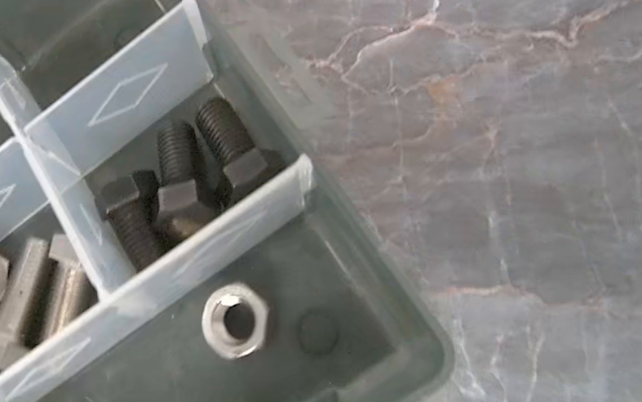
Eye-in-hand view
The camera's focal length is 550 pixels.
**Question:** Guess how far the spot at pixel 74,312 is from the lens. Use centimeters.
**Answer:** approximately 19.5 cm

**Question:** Guess how far the spot at pixel 152,109 is from the lens. Use centimeters.
**Answer:** approximately 21.4 cm

**Question:** Guess how far the spot at pixel 561,131 is from the lens. Use centimeters.
**Answer:** approximately 22.9 cm

**Question:** Guess how far the spot at pixel 294,373 is from the lens. Use centimeters.
**Answer:** approximately 20.5 cm

